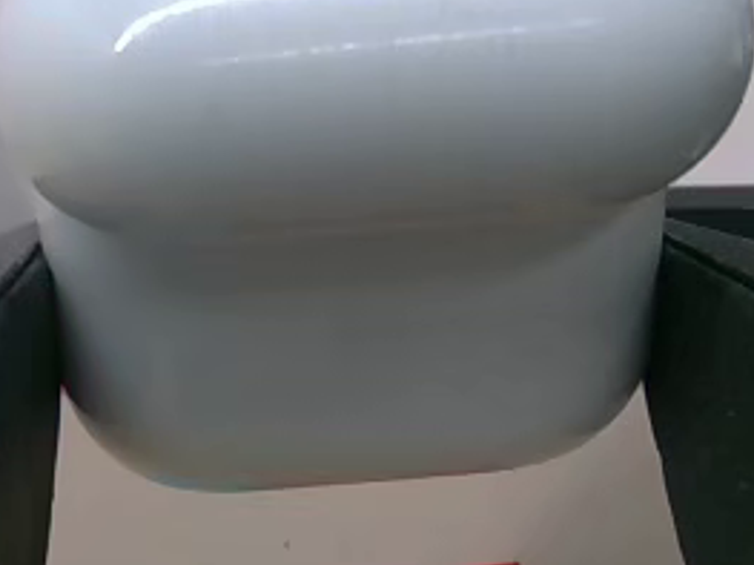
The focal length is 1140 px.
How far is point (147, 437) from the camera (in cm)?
9.2
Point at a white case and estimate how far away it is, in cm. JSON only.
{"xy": [348, 167], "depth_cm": 7.4}
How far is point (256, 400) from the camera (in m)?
0.09
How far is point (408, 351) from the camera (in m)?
0.09
